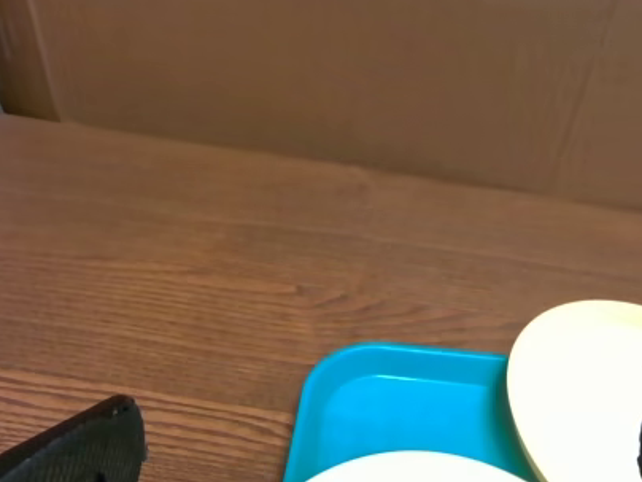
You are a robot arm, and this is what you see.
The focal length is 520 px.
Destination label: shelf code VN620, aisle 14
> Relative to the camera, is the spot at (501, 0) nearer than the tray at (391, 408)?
No
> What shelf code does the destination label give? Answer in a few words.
Shelf code VN620
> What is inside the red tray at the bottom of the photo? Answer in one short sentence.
The tray is blue, not red, and a white rounded object is in or over it.
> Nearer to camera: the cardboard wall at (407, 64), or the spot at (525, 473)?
spot at (525, 473)
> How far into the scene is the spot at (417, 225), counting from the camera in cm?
49.9
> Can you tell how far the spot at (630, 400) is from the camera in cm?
29.3
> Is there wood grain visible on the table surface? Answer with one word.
Yes
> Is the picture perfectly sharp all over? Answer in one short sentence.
No, the picture looks somewhat soft, especially towards the back.
